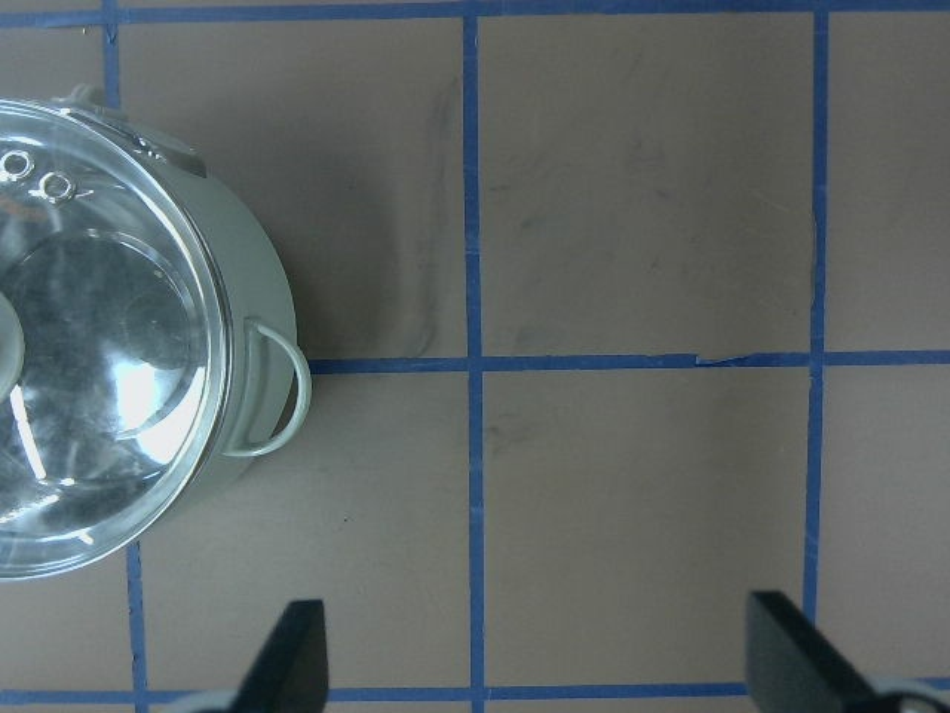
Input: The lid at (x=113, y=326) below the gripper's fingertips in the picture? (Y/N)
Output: N
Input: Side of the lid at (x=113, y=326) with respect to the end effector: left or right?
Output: left
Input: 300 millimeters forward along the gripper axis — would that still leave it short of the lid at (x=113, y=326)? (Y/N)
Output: N
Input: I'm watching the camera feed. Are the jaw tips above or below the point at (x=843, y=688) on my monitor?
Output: above
